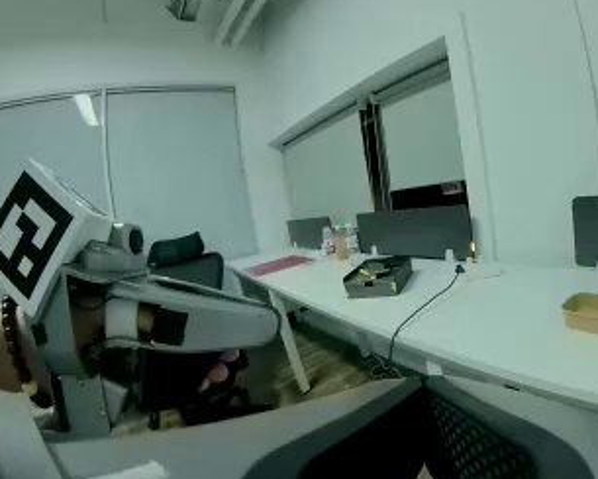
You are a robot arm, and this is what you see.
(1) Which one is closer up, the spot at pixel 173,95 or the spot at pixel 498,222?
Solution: the spot at pixel 498,222
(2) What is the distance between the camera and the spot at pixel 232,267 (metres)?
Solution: 2.55 metres
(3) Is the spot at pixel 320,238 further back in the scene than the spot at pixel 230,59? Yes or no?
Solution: no
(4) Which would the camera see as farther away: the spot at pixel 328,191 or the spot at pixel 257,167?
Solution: the spot at pixel 257,167
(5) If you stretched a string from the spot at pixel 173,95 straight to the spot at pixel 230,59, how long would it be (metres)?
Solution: 0.67 metres
